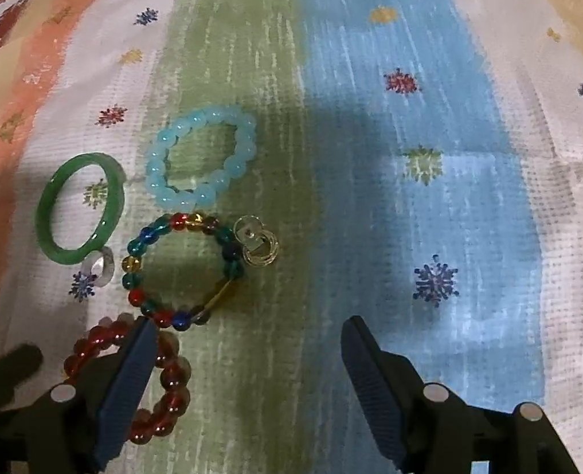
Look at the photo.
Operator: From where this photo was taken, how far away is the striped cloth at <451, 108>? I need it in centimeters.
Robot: About 17.7 centimetres from the camera.
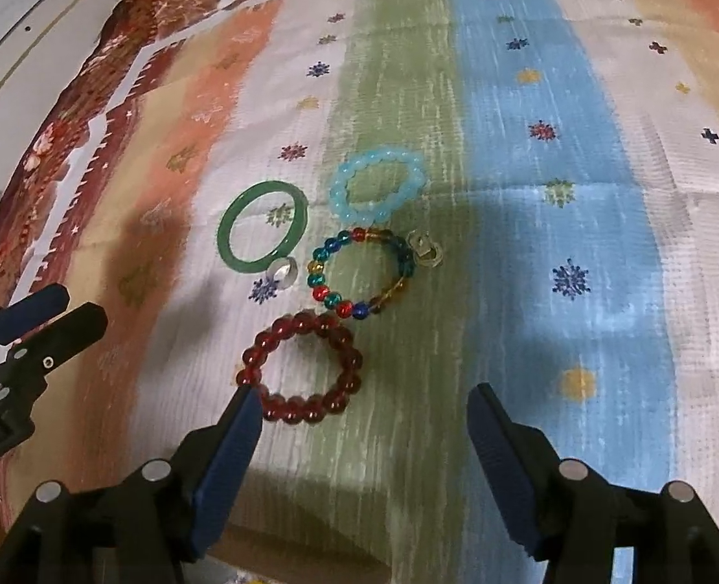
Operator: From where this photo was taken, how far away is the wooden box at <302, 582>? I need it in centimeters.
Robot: About 12.5 centimetres from the camera.
